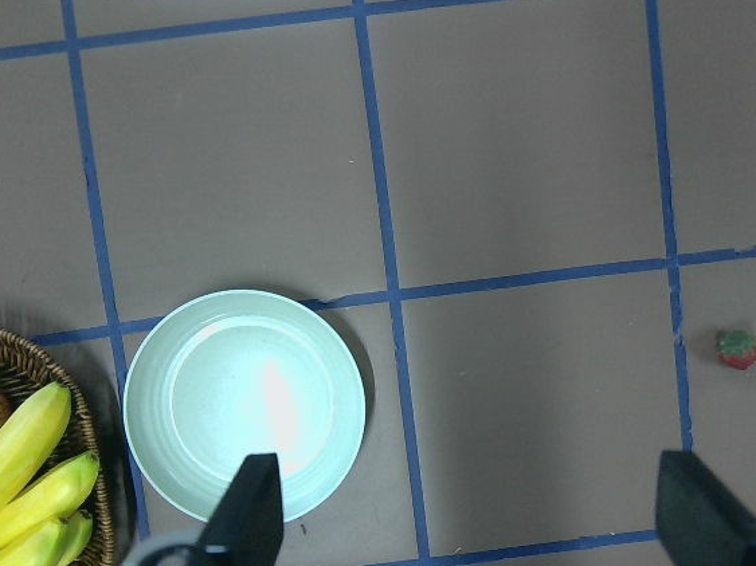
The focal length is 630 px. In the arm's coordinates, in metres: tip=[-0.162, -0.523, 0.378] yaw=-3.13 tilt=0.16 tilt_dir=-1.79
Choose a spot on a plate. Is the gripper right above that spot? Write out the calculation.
Plate: pixel (241, 373)
Where the gripper would land: (431, 339)
Error right in the picture: about -0.159 m
Error up in the picture: about -0.026 m
Picture right, in the arm's axes = (cos(yaw), sin(yaw)) = (cos(-3.13), sin(-3.13)) = (-1.000, -0.012)
Picture up, in the arm's axes = (-sin(yaw), cos(yaw)) = (0.012, -1.000)
Move = error right * picture right + error up * picture up = -0.159 * (-1.000, -0.012) + (-0.026) * (0.012, -1.000) = (0.159, 0.028) m
Target = tip + move = (-0.162, -0.523) + (0.159, 0.028) = (-0.003, -0.495) m
Distance to move = sqrt(0.159^2 + 0.028^2) = 0.161 m
Lined up (within 0.02 m)? 0.161 >= 0.02, so no
